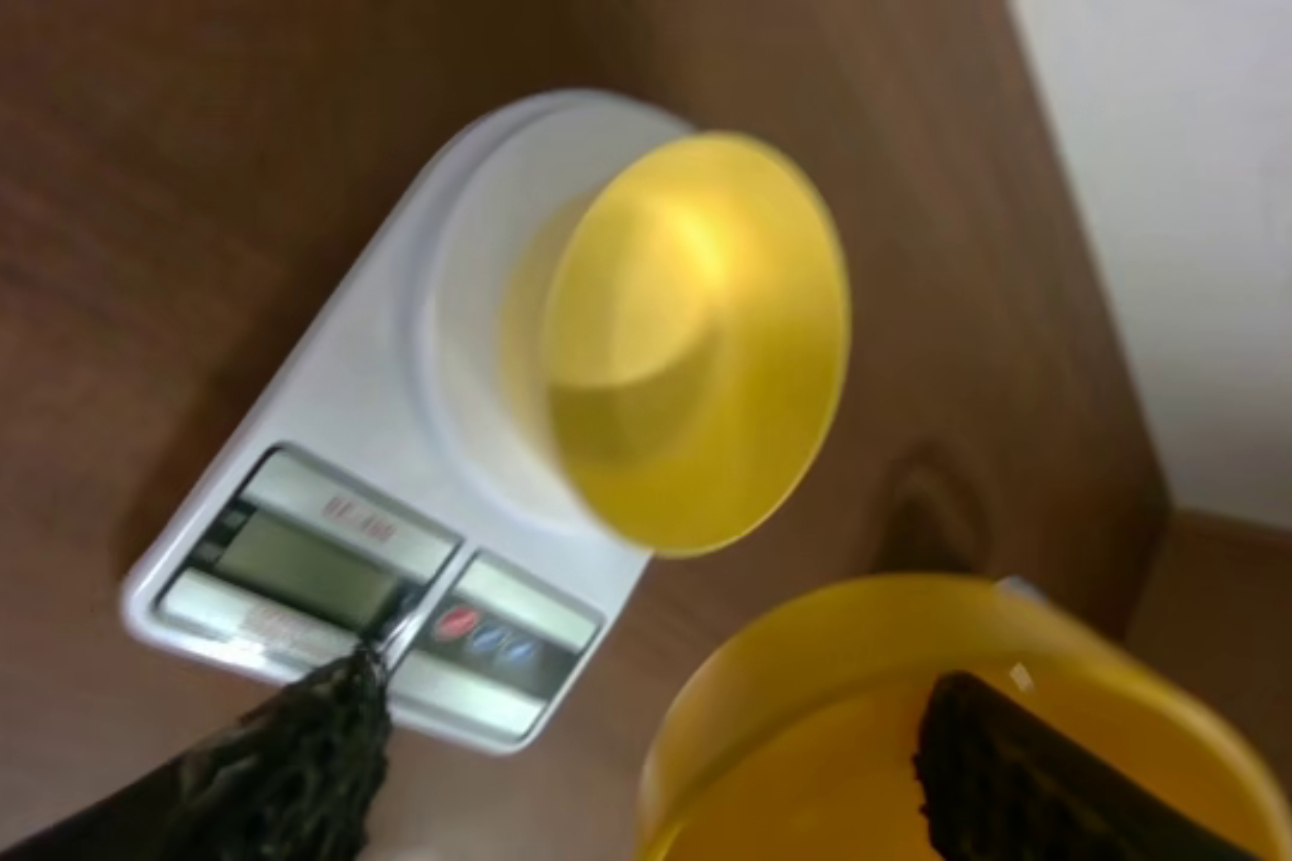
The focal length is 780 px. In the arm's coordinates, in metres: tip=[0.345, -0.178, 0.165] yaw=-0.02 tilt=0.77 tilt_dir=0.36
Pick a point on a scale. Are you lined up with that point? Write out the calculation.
Scale: at (381, 524)
Where the gripper would land if lowered vertically: (273, 470)
Offset right in the picture ≈ 0.028 m
Offset up in the picture ≈ -0.021 m
Picture right, in the arm's axes = (cos(yaw), sin(yaw)) = (cos(-0.02), sin(-0.02)) = (1.000, -0.020)
Picture up, in the arm's axes = (-sin(yaw), cos(yaw)) = (0.020, 1.000)
Move = offset right * picture right + offset up * picture up = 0.028 * (1.000, -0.020) + (-0.021) * (0.020, 1.000) = (0.028, -0.022) m
New position = tip + move = (0.345, -0.178) + (0.028, -0.022) = (0.373, -0.200) m
Length of the move = sqrt(0.028^2 + (-0.022)^2) = 0.036 m
Lined up (within 0.02 m)? 0.036 >= 0.02, so no
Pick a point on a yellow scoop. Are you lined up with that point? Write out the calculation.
Yellow scoop: at (695, 336)
Where the gripper would land if lowered vertically: (273, 470)
Offset right in the picture ≈ 0.133 m
Offset up in the picture ≈ 0.032 m
Picture right, in the arm's axes = (cos(yaw), sin(yaw)) = (cos(-0.02), sin(-0.02)) = (1.000, -0.020)
Picture up, in the arm's axes = (-sin(yaw), cos(yaw)) = (0.020, 1.000)
Move = offset right * picture right + offset up * picture up = 0.133 * (1.000, -0.020) + 0.032 * (0.020, 1.000) = (0.134, 0.029) m
New position = tip + move = (0.345, -0.178) + (0.134, 0.029) = (0.479, -0.149) m
Length of the move = sqrt(0.134^2 + 0.029^2) = 0.137 m
Lined up (within 0.02 m)? 0.137 >= 0.02, so no
